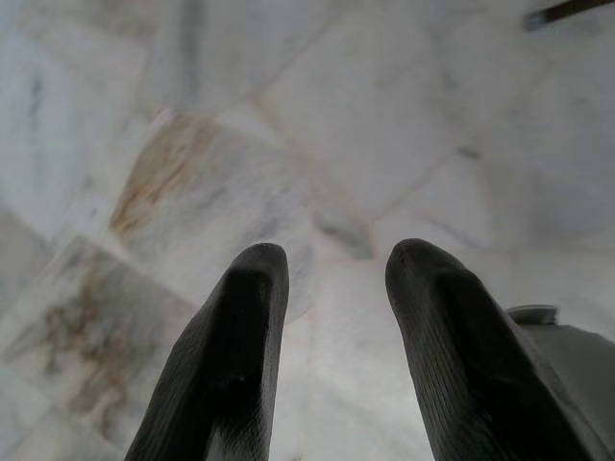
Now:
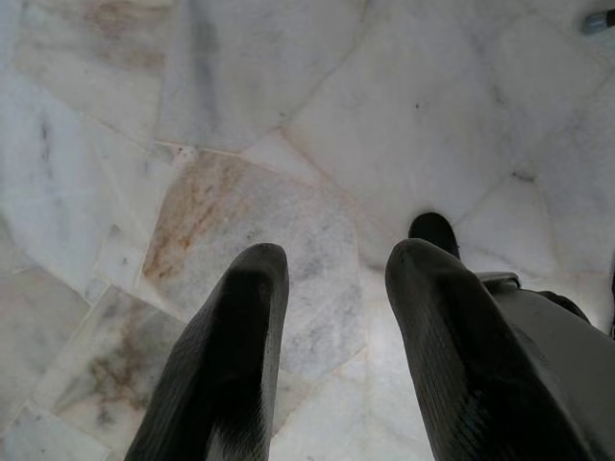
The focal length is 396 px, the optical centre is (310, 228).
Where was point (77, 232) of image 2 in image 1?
[53, 183]
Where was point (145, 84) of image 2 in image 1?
[135, 51]
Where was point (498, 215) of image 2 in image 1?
[444, 188]
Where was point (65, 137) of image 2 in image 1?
[55, 94]
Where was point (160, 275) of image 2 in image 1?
[126, 227]
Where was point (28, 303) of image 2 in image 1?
out of view
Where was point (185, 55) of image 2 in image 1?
[175, 27]
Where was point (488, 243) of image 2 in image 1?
[434, 213]
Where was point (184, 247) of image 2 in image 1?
[152, 201]
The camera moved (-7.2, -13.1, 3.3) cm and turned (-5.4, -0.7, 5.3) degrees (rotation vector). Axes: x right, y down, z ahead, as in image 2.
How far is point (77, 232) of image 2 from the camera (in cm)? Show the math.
Same point in image 1: (53, 183)
Lens distortion: small
With the camera's turn undone = (53, 183) rotated by (5.4, 0.7, -5.3) degrees = (52, 169)
Shift in y = 169 − 232 = -63 px
Pixels from centre = 169 − 228 = -59 px
Depth = (focal length × move down − pixels from centre × move ahead) ÷ shift = (396 × (-13.1) − (-59) × 3.3) ÷ (-63) = (-5187.6 − (-194.7)) ÷ (-63) = -4992.9 ÷ (-63) = 79.3 cm
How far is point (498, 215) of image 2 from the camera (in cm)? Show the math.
Same point in image 1: (444, 188)
Lens distortion: small
With the camera's turn undone = (444, 188) rotated by (5.4, 0.7, -5.3) degrees = (445, 137)
Shift in y = 137 − 215 = -78 px
Pixels from centre = 137 − 228 = -91 px
Depth = (focal length × move down − pixels from centre × move ahead) ÷ shift = (396 × (-13.1) − (-91) × 3.3) ÷ (-78) = (-5187.6 − (-300.3)) ÷ (-78) = -4887.3 ÷ (-78) = 62.7 cm
